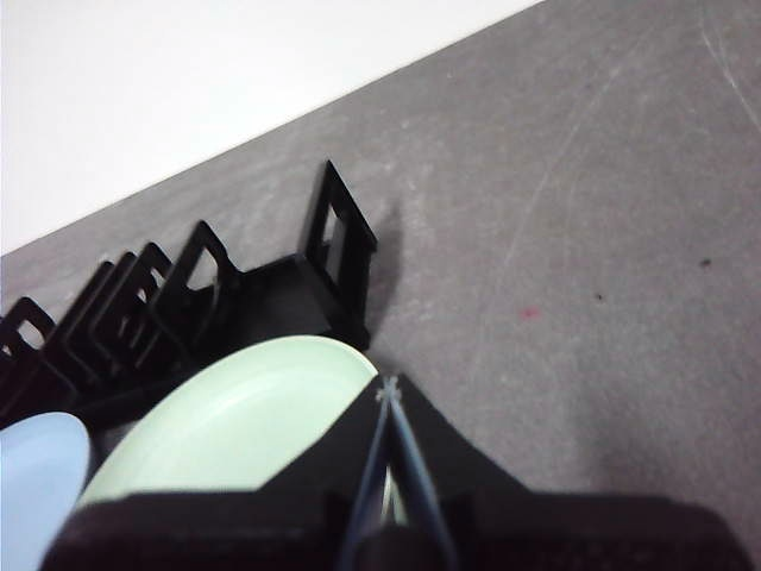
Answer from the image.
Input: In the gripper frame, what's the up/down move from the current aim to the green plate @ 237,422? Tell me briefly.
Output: It's 11.2cm down.
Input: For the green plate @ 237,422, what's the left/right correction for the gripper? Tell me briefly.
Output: Should be 8.7cm left.
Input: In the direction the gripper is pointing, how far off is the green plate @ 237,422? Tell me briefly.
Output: Approx. 14.2cm.
